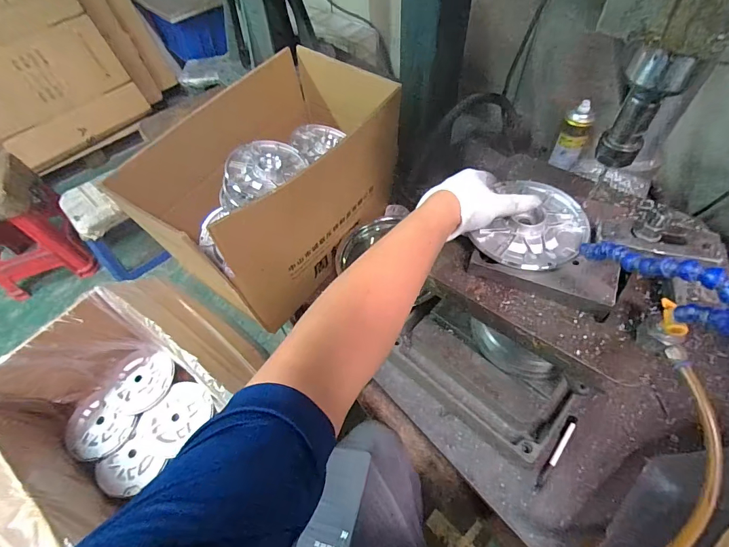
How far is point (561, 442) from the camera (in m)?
0.62
